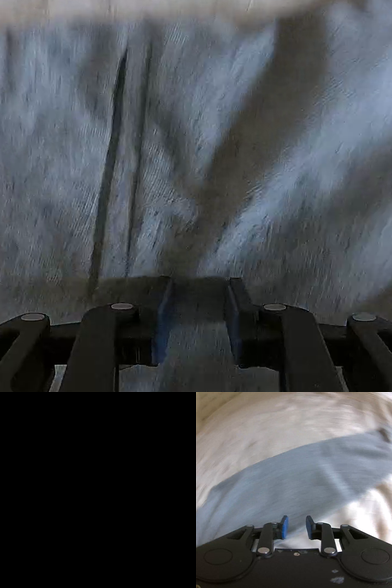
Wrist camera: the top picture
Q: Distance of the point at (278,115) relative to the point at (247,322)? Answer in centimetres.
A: 9.4 cm.
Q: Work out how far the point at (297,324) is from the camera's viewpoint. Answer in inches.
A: 3.6 in.
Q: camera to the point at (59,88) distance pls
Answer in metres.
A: 0.169 m.
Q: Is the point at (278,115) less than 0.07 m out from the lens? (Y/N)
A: N.
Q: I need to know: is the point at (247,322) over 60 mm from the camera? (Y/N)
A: Y.
